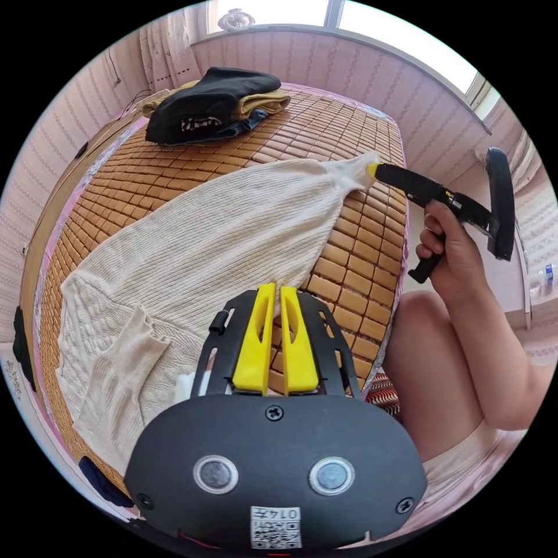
Please report the distance between the lens and pixel x=352, y=175. (in inches) Round it.
Answer: 9 inches
Pixel x=300, y=286 — depth? (in inches) Round it.
Answer: 8 inches
depth check: pixel x=257, y=234 beyond pixel x=228, y=166?
Answer: No
